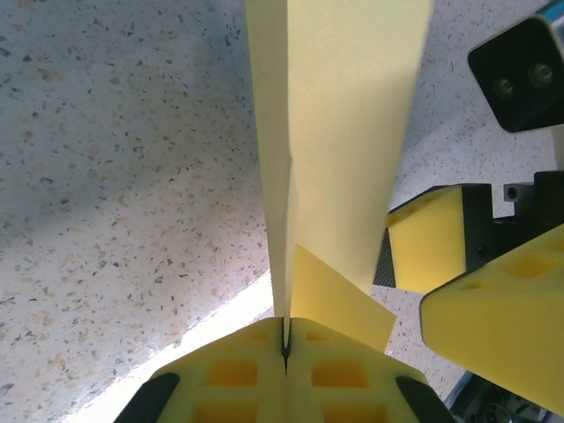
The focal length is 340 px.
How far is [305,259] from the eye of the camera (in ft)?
0.34

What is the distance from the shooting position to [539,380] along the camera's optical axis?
78 mm

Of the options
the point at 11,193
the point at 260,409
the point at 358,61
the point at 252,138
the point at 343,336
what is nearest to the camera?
the point at 260,409

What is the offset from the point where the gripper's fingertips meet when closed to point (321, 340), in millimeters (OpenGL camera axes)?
(7, 5, 17)

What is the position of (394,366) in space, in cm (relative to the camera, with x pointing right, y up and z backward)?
(2.1, -2.9, -6.5)

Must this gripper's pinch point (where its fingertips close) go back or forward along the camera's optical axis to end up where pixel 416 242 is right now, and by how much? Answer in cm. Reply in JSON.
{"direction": "forward", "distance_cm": 6.9}

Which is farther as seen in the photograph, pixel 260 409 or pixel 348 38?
pixel 348 38

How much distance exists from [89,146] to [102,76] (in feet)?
0.11

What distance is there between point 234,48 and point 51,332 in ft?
0.54

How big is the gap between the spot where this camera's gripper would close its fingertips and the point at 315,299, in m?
0.02

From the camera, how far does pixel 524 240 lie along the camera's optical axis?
6.26 inches

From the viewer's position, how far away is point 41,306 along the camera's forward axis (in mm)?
143

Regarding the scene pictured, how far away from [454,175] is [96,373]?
291mm

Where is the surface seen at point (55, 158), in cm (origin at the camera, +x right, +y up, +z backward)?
(-9.6, 2.2, -14.4)

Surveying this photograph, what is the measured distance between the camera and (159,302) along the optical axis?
16.8 centimetres

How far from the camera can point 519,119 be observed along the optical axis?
147mm

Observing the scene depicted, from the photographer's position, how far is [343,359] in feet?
0.23

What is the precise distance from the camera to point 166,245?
6.67 inches

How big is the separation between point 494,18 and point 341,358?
0.38m

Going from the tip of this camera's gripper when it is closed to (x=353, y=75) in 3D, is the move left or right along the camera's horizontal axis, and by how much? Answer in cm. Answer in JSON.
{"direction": "right", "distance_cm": 2.0}

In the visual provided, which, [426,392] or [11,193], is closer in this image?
[426,392]

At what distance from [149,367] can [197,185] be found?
0.09 meters

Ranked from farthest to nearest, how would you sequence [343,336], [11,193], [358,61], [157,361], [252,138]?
1. [252,138]
2. [157,361]
3. [11,193]
4. [358,61]
5. [343,336]

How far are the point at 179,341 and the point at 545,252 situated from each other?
15.8 centimetres

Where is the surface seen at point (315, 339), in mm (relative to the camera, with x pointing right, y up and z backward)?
(8, -29, -77)

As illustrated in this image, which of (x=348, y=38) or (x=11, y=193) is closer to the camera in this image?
(x=348, y=38)

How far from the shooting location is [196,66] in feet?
0.57
